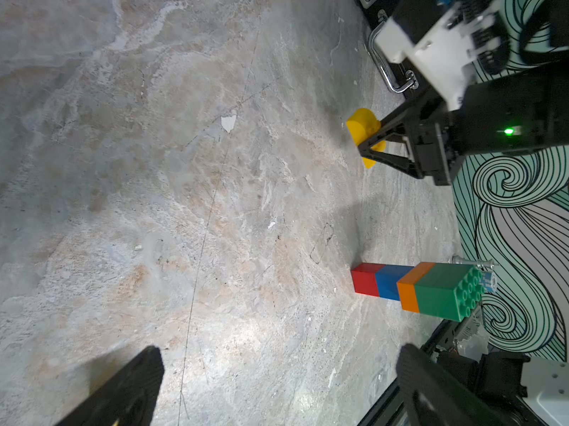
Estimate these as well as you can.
Which way is the wide green brick located at column 448, row 295 from the fingertips, left or right, and how far?
1. right 0.17 m
2. left 0.17 m
1
How far is it, along the gripper's heading, from the fingertips to the wide green brick located at column 448, row 295?
1. 0.02 m
2. 0.05 m
3. 0.12 m
4. 0.25 m
3
